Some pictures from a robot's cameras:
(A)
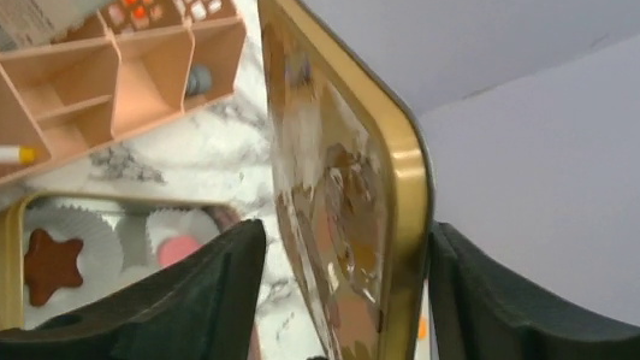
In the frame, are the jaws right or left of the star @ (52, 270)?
right

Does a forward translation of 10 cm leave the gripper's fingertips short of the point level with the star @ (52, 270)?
nope

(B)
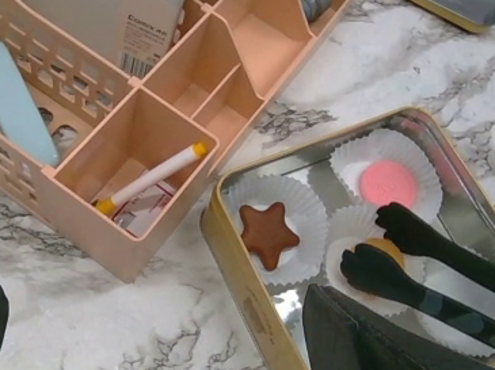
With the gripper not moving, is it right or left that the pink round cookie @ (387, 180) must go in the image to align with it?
left

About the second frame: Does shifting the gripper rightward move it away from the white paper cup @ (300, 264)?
nope

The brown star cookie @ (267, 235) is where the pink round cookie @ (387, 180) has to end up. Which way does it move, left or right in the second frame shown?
left

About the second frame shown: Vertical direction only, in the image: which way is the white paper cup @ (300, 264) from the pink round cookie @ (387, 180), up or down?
down

